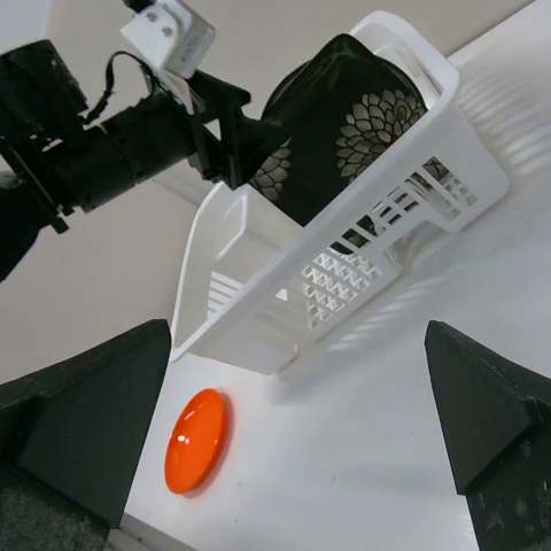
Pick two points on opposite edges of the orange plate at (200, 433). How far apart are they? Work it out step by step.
Real size ~ 14.6 cm
Edge pixels: (174, 491), (218, 393)
Apparent size = sqrt((218 - 174)**2 + (491 - 393)**2) = 107 px
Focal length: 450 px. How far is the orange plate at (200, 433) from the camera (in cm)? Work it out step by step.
Depth = focal length * real size / apparent size = 450 * 14.6 / 107 = 61.4 cm
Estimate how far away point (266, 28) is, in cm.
67.6
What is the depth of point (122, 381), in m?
0.114
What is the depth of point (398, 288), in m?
0.499
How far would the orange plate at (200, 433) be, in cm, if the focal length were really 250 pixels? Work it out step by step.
Depth = focal length * real size / apparent size = 250 * 14.6 / 107 = 34.1 cm
